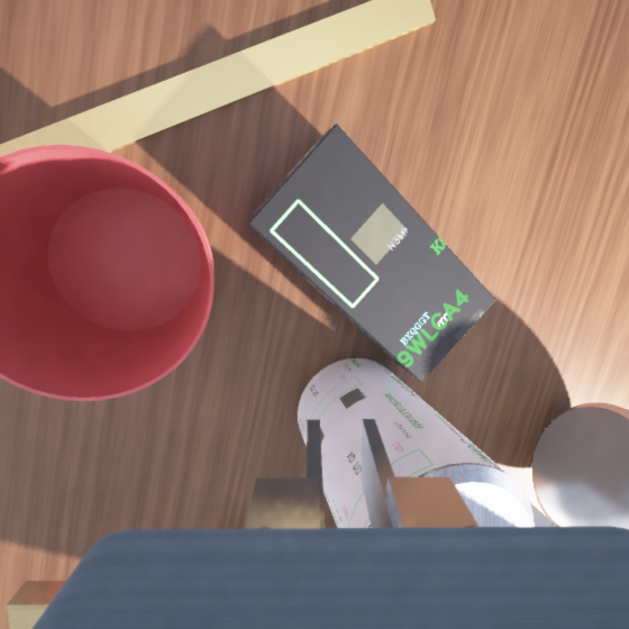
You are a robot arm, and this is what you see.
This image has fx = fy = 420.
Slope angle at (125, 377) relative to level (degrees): 89
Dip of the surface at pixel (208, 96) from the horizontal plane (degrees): 0
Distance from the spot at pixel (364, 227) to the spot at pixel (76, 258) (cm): 14.0
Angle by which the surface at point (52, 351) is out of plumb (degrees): 3
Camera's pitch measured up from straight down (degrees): 17
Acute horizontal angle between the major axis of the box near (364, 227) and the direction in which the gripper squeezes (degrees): 43
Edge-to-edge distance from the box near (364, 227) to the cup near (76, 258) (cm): 2.0
